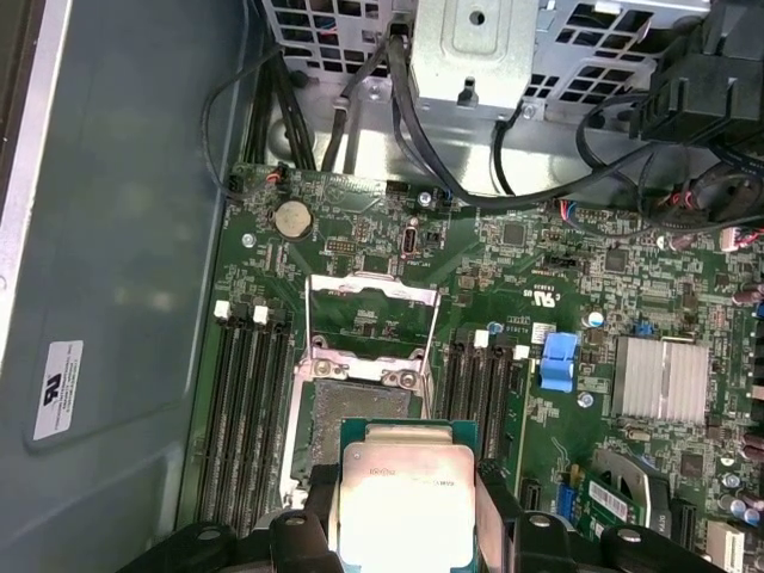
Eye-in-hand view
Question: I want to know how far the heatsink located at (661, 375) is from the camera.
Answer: about 24.5 cm

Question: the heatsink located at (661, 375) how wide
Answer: about 4.5 cm

